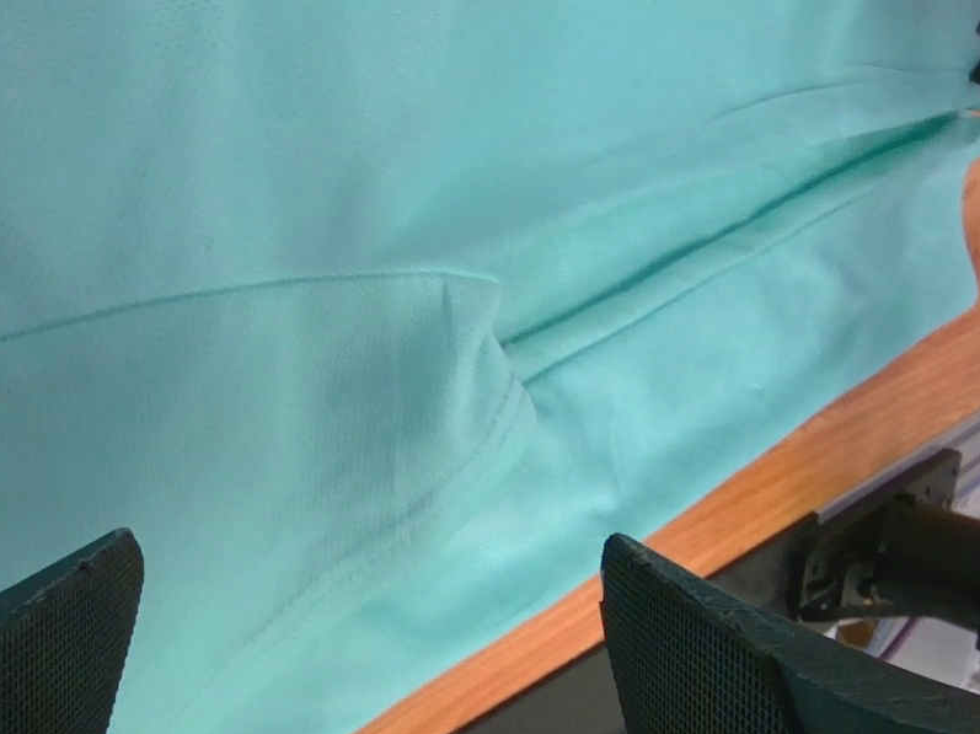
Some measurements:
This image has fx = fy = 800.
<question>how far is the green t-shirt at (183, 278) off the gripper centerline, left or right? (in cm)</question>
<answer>left 4.5 centimeters</answer>
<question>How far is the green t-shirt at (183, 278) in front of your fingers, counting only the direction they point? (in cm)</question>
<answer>7.1 centimeters</answer>
